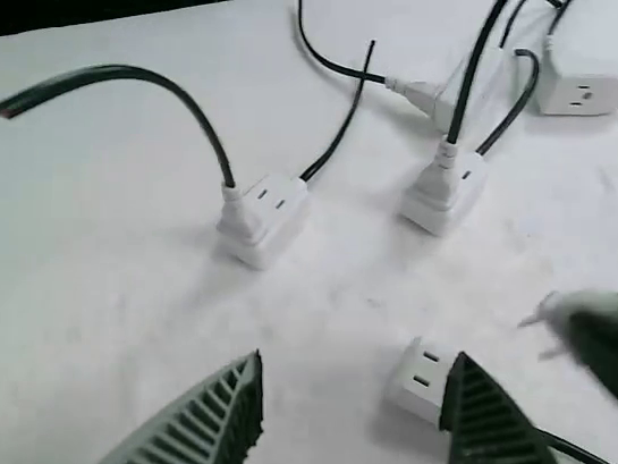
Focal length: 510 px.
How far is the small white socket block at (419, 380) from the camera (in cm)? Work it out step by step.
Actual size: about 3.0 cm
Edges: (411, 412), (430, 342)
Size in the image = sqrt((430 - 411)^2 + (412 - 342)^2) = 73 px
Distance = focal length * actual size / size in the image = 510 * 3.0 / 73 = 21.0 cm
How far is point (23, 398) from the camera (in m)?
0.237
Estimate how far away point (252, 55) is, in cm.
35.8
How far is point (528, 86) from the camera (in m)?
0.320
